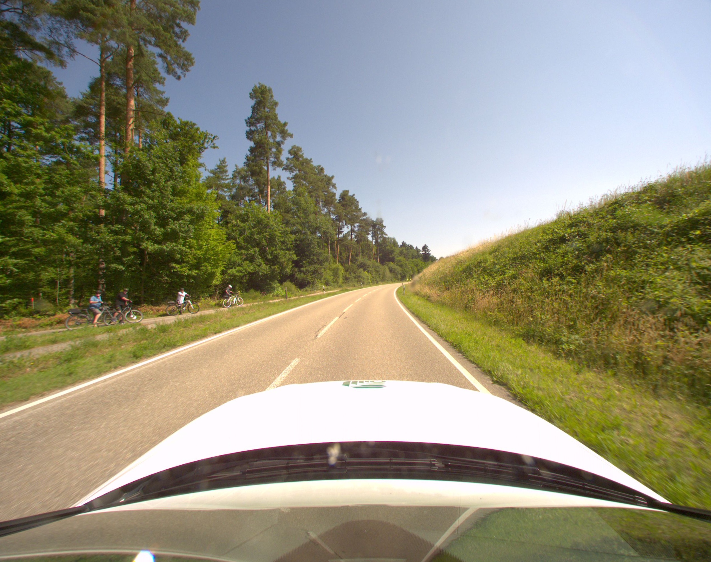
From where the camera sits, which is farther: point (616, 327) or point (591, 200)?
point (591, 200)

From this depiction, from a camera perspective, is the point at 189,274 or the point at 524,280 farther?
the point at 189,274

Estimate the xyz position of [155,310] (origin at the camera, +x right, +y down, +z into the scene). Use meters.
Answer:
(-13.39, 1.99, 17.37)

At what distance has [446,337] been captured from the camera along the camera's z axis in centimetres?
673

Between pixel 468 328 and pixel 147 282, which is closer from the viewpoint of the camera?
pixel 468 328

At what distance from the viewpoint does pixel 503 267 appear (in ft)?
41.7

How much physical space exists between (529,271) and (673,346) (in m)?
6.86

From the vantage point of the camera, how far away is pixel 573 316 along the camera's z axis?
240 inches

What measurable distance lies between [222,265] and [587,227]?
23.5 meters

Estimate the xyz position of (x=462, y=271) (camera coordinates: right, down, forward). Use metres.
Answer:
(6.51, -0.51, 17.02)

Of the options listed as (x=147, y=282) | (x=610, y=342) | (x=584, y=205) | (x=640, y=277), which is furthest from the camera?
(x=147, y=282)

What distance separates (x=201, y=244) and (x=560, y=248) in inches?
1009

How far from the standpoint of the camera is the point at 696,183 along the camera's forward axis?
816cm

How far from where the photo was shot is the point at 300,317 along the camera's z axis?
35.4 feet

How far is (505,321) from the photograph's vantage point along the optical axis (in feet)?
26.4

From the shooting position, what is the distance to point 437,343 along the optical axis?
20.6 ft

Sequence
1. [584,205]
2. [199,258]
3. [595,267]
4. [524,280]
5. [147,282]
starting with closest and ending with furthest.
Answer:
[595,267] < [524,280] < [584,205] < [147,282] < [199,258]

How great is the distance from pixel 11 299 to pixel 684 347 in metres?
22.7

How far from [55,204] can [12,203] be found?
6.08 ft

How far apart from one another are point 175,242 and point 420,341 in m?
19.1

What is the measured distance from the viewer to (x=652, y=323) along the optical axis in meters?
4.49

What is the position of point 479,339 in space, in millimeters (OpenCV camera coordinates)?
(2743, 1367, 6110)

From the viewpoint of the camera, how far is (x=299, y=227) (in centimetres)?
4038
